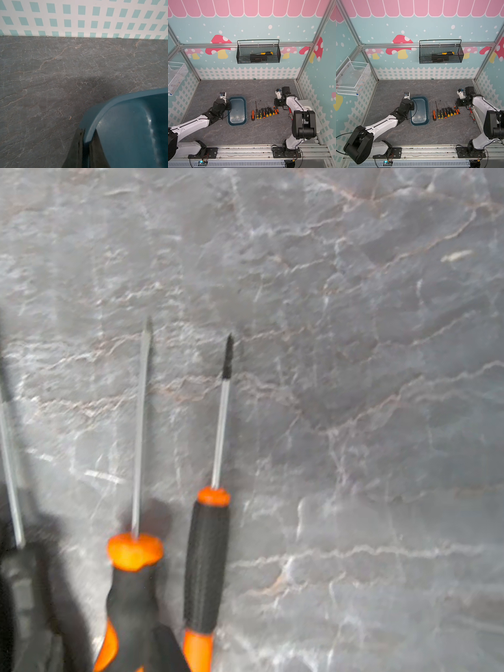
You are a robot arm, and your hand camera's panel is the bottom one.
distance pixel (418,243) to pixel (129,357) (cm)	10.0
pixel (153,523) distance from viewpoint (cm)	16.1
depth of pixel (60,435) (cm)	15.6
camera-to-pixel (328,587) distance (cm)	16.9
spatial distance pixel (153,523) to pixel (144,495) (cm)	1.0
